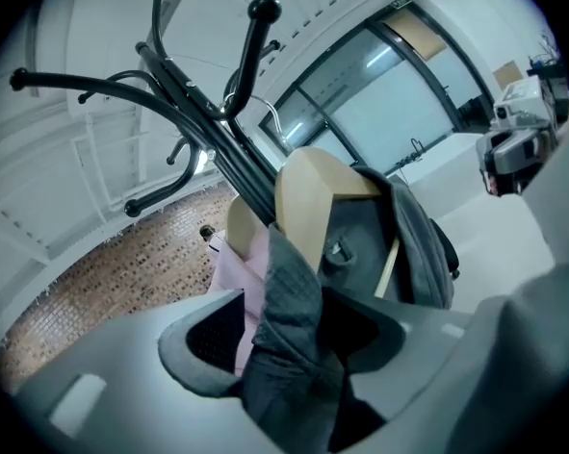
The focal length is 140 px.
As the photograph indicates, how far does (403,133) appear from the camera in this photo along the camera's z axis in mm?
1548

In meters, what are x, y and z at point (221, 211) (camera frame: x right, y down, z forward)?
(-1.249, -0.312, 2.764)

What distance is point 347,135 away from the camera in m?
1.954

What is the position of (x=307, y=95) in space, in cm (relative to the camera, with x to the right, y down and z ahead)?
(37.6, -213.5, 184.5)

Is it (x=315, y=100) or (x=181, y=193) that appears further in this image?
(x=181, y=193)

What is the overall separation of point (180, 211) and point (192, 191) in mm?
460

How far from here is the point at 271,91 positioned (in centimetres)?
173.9

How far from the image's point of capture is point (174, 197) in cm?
212.6

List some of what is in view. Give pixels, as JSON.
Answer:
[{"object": "hanger", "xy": [309, 198]}]

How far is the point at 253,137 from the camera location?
2265 millimetres

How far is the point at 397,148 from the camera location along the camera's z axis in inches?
67.43

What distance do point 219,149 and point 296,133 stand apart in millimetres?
2676

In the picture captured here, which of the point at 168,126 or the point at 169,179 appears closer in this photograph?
the point at 168,126

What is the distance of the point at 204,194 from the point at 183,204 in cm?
48.6

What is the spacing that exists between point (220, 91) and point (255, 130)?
2.977 feet

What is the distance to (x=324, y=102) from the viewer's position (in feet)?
5.935

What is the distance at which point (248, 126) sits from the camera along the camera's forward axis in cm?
221.6

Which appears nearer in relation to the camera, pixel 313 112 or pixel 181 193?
pixel 313 112
